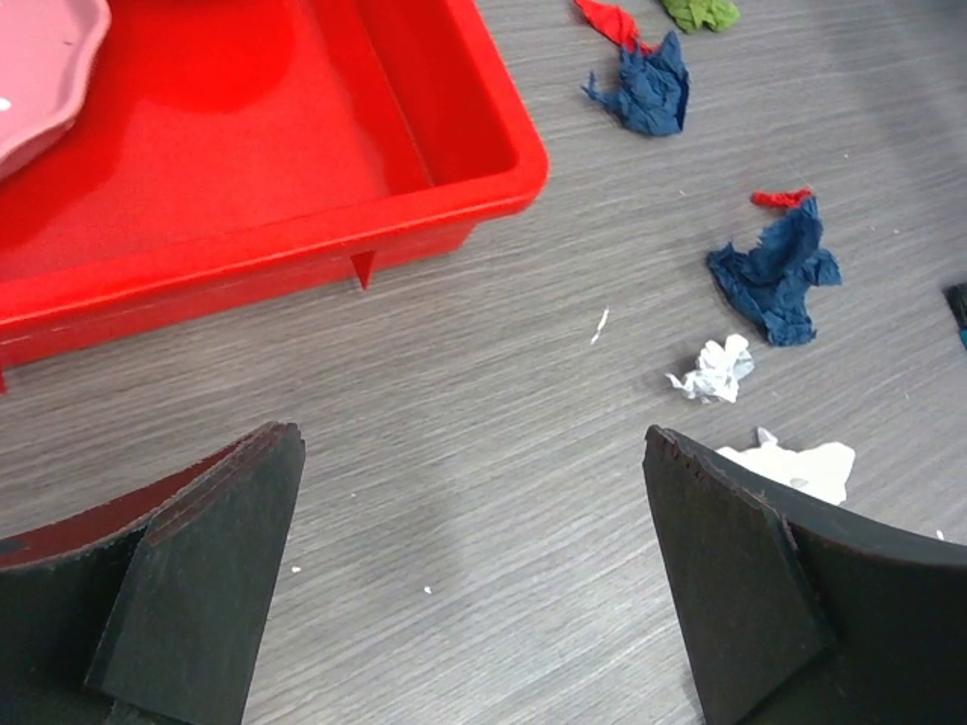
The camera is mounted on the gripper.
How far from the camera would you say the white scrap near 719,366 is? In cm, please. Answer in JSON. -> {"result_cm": 30.8}
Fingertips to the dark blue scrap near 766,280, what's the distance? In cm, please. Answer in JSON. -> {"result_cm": 25.3}
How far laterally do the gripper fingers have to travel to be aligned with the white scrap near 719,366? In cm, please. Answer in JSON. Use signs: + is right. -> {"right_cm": 12.7}
